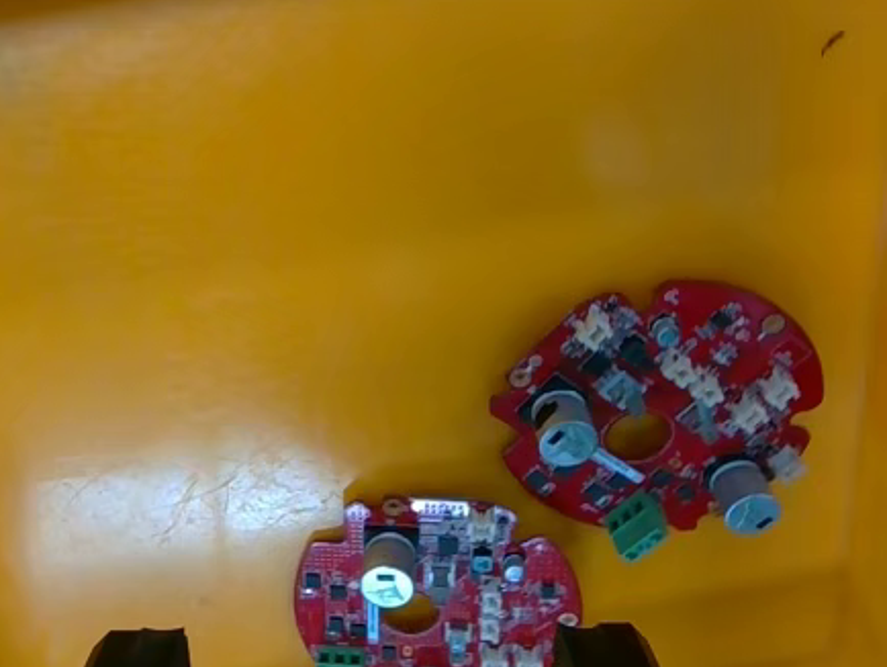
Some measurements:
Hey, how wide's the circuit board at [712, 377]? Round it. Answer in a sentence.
To grasp the circuit board at [712, 377], the gripper must open about 9 cm.
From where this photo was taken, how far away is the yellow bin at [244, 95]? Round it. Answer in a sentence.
The distance between the lens and the yellow bin at [244, 95] is 20 cm.
